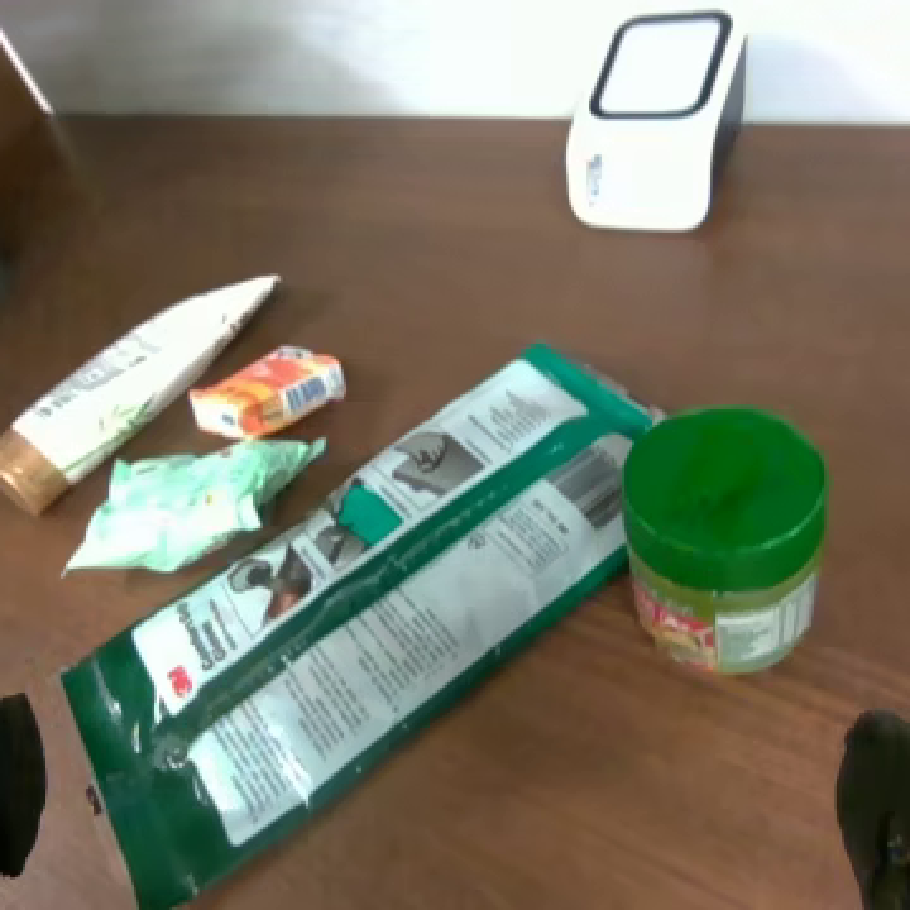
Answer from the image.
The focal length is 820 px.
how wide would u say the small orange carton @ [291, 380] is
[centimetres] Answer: 4.0 cm.
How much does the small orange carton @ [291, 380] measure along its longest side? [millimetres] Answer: 84 mm.
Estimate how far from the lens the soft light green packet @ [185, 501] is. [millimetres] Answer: 412 mm.
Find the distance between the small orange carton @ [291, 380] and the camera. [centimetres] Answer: 45.6 cm.
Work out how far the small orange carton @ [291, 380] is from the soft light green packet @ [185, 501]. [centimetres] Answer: 9.1 cm.
